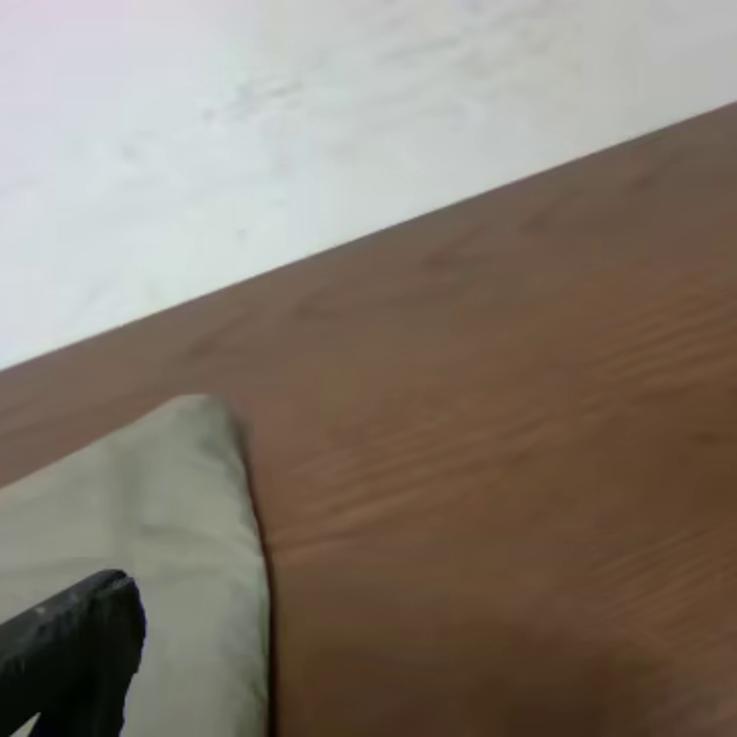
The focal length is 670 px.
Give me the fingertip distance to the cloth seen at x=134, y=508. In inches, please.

11.6 inches

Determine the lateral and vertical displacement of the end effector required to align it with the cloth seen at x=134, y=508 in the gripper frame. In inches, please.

left 6.4 inches, then down 5.6 inches

